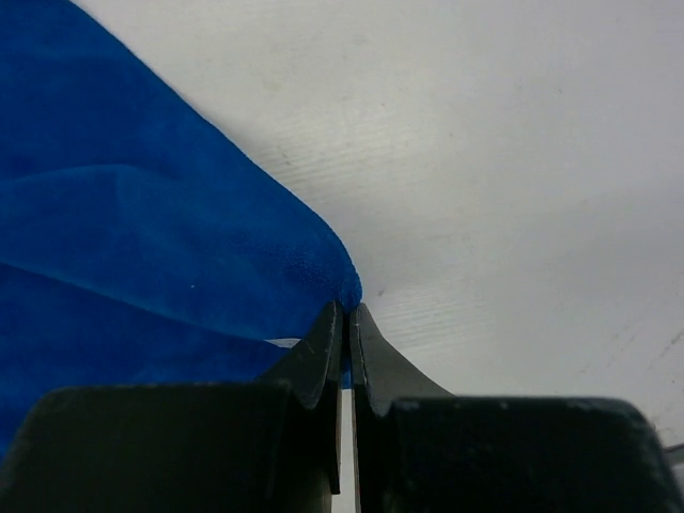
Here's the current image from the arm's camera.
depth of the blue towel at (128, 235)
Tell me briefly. From where the picture was taken, the blue towel at (128, 235) is about 22.8 cm away.
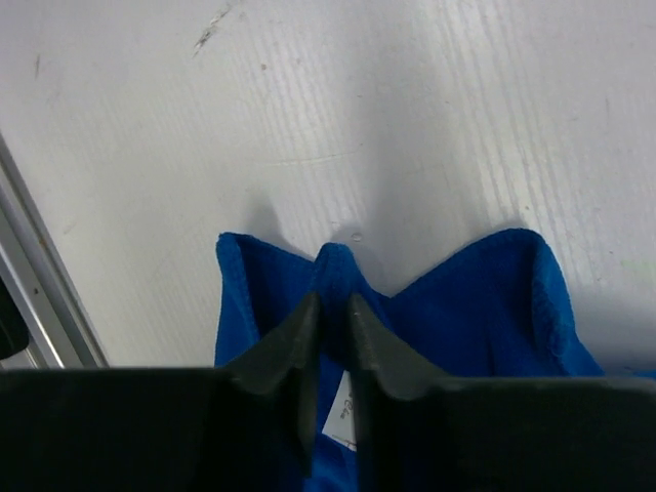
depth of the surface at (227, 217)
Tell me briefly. From where the picture was taken, the surface at (227, 217) is about 17.1 cm away.
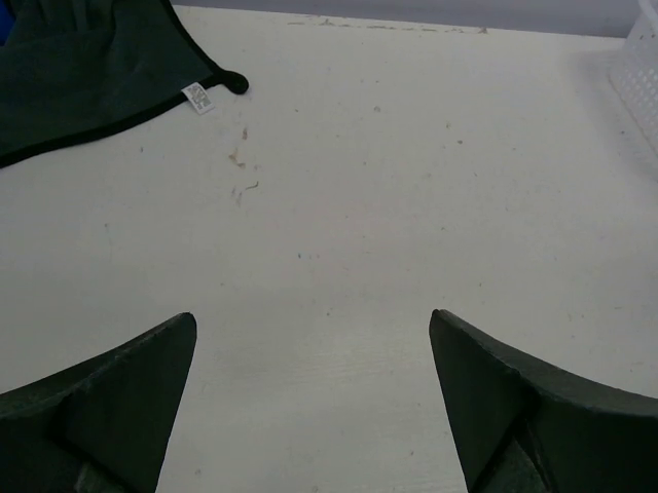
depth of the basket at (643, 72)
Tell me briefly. From where the picture was taken, the basket at (643, 72) is about 52.1 cm away.
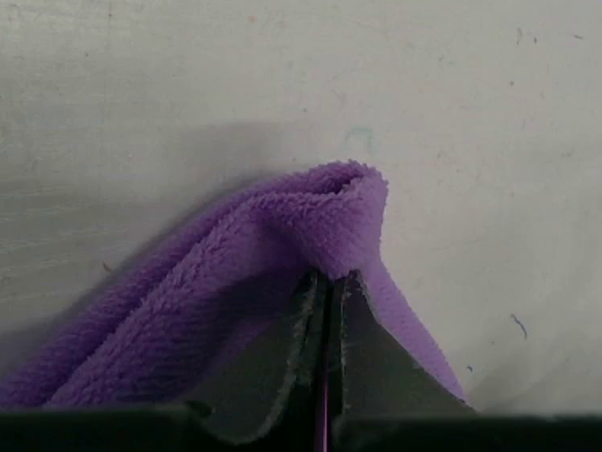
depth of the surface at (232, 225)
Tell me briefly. From where the picture was taken, the surface at (232, 225) is about 14.5 cm away.
